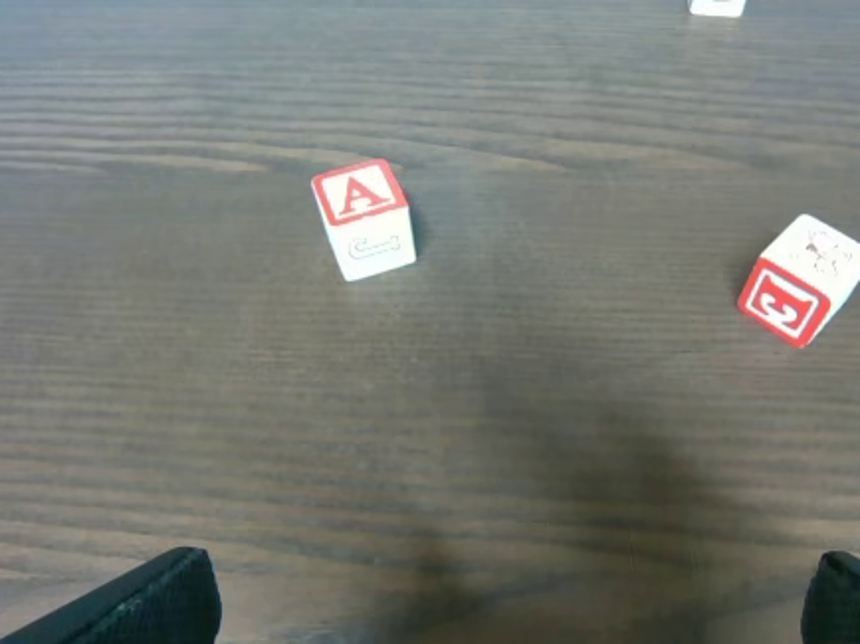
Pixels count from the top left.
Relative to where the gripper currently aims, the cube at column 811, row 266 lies one hundred six millimetres right and three millimetres up.
